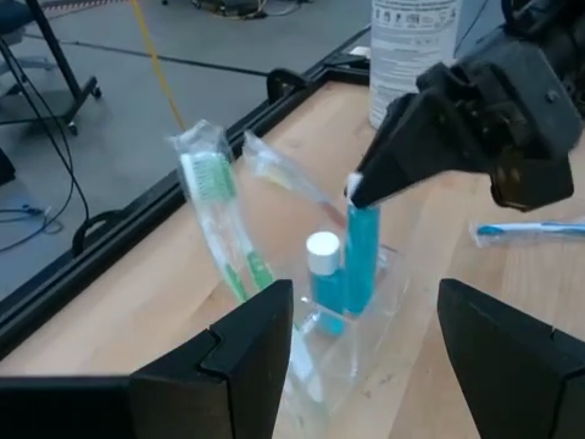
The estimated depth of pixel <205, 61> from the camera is 318.5 centimetres.
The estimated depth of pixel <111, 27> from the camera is 406.1 centimetres.
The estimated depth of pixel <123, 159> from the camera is 219.1 centimetres.
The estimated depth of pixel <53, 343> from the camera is 33.9 centimetres.
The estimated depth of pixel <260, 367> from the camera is 7.5 centimetres.
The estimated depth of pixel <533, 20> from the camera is 20.4 centimetres.
